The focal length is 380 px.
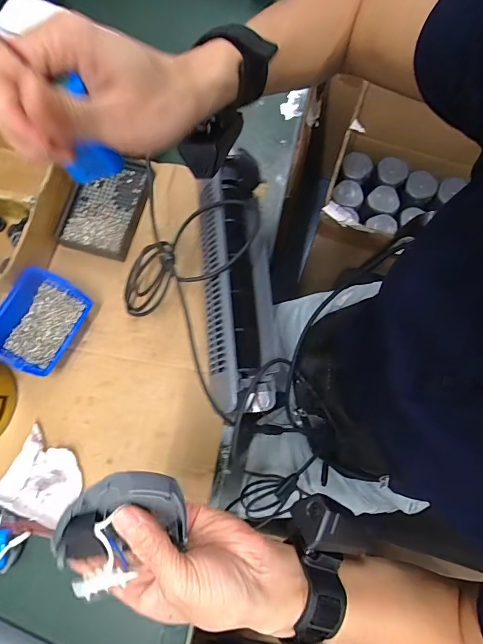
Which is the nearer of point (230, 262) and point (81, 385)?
point (230, 262)

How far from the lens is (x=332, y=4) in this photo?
0.31 metres

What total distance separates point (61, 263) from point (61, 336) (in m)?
0.10

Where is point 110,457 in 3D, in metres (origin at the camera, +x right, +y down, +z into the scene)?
(-0.151, 0.156, 0.436)

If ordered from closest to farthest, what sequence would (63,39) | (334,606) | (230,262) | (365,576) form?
(63,39) → (334,606) → (365,576) → (230,262)

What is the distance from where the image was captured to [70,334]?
0.46 meters

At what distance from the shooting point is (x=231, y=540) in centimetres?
25.9

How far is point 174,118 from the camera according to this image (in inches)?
8.32

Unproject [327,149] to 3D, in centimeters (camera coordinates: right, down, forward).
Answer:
(25.4, -51.0, 111.6)

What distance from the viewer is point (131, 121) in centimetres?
19.7

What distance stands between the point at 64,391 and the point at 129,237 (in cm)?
20.5

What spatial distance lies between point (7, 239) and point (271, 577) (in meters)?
0.49

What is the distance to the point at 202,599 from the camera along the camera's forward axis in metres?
0.22

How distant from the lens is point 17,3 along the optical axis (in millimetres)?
613

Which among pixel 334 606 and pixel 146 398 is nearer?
pixel 334 606

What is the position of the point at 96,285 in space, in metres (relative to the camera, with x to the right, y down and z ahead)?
(-0.190, -0.048, 0.493)

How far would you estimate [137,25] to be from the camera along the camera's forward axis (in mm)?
655

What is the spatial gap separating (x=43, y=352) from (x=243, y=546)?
326 millimetres

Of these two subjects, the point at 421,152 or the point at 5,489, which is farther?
the point at 421,152

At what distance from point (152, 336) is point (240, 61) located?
0.31m

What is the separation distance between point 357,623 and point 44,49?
0.40 m

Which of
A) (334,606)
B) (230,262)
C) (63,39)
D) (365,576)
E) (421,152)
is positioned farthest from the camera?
(421,152)

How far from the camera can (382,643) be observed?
279mm
